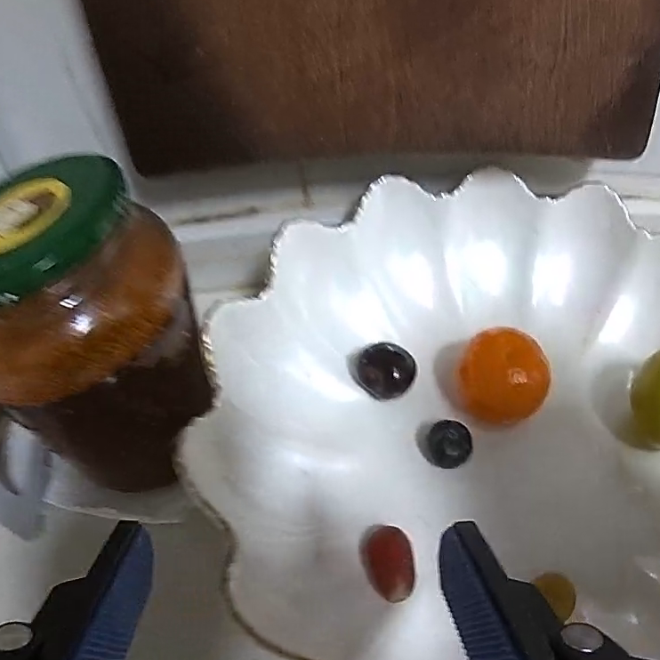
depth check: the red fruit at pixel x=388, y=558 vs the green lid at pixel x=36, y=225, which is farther the red fruit
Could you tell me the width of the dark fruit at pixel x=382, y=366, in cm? 2.8 cm
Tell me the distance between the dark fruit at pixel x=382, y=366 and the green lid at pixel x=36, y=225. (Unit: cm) 16.2 cm
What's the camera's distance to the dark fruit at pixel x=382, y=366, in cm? 25.3 cm
